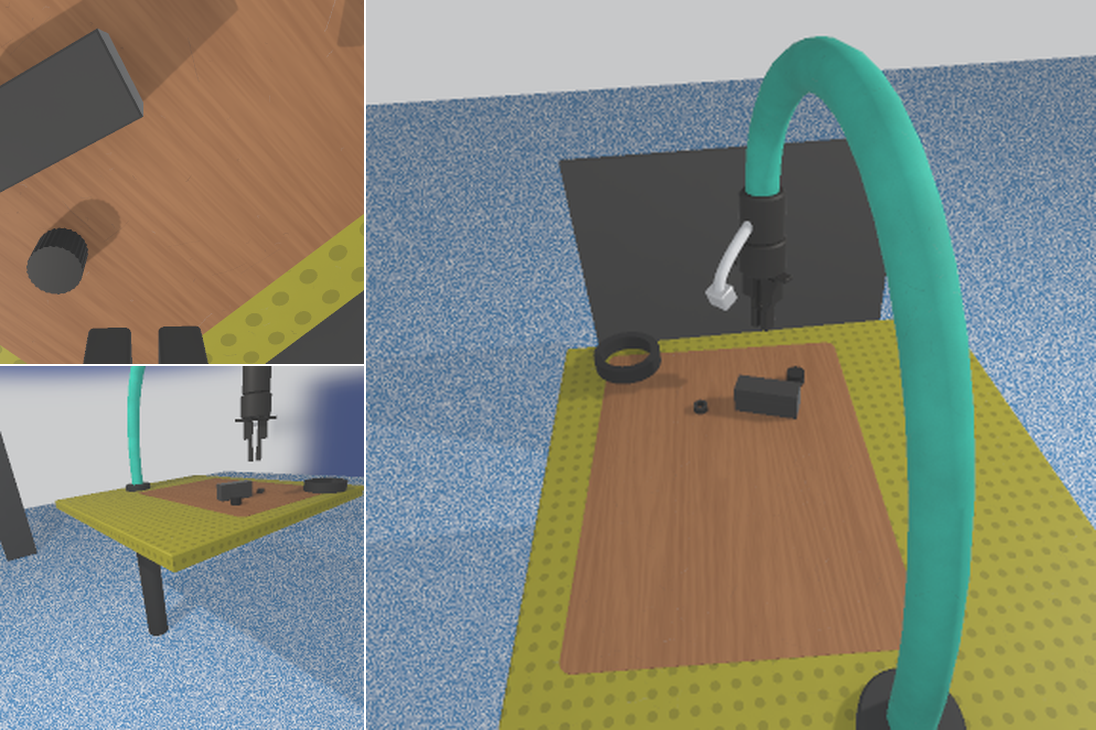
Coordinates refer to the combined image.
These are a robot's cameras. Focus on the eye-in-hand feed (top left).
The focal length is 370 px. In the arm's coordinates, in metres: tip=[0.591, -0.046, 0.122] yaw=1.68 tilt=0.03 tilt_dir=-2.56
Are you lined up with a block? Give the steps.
Block: at (21, 127)
Going straight down, the gripper lands at: (144, 210)
Offset right in the image ≈ -0.042 m
Offset up in the image ≈ 0.050 m
Image right, in the arm's axes = (cos(yaw), sin(yaw)) = (cos(1.68), sin(1.68)) = (-0.109, 0.994)
Image up, in the arm's axes = (-sin(yaw), cos(yaw)) = (-0.994, -0.109)
Move = offset right * image right + offset up * image up = -0.042 * (-0.109, 0.994) + 0.050 * (-0.994, -0.109) = (-0.045, -0.047) m
New position = tip + move = (0.591, -0.046) + (-0.045, -0.047) = (0.546, -0.093) m
Length of the move = sqrt((-0.045)^2 + (-0.047)^2) = 0.065 m
Lined up (within 0.02 m)? 0.065 >= 0.02, so no
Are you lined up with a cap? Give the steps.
Cap: at (57, 262)
Going straight down, the gripper lands at: (144, 210)
Offset right in the image ≈ -0.041 m
Offset up in the image ≈ -0.018 m
Image right, in the arm's axes = (cos(yaw), sin(yaw)) = (cos(1.68), sin(1.68)) = (-0.109, 0.994)
Image up, in the arm's axes = (-sin(yaw), cos(yaw)) = (-0.994, -0.109)
Move = offset right * image right + offset up * image up = -0.041 * (-0.109, 0.994) + (-0.018) * (-0.994, -0.109) = (0.022, -0.039) m
New position = tip + move = (0.591, -0.046) + (0.022, -0.039) = (0.613, -0.085) m
Length of the move = sqrt(0.022^2 + (-0.039)^2) = 0.045 m
Lined up (within 0.02 m)? 0.045 >= 0.02, so no
